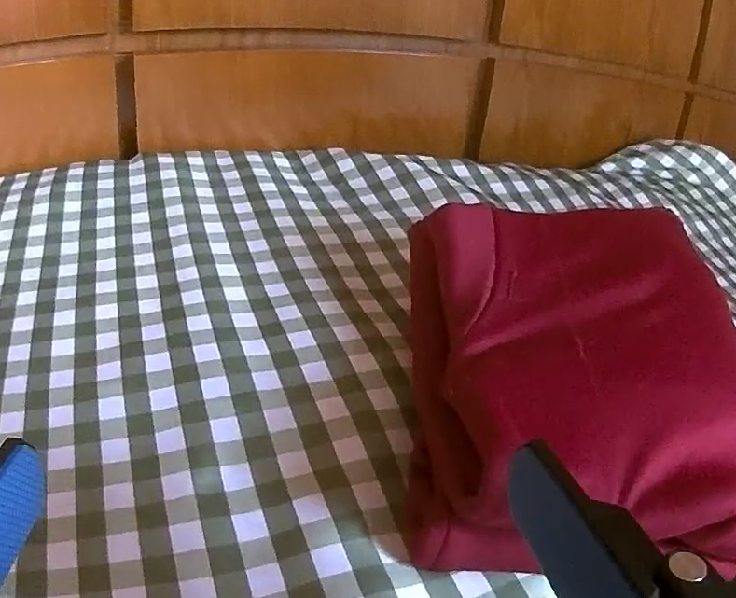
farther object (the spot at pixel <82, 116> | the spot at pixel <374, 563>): The spot at pixel <82, 116>
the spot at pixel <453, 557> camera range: 228 mm
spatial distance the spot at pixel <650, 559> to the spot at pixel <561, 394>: 190 mm
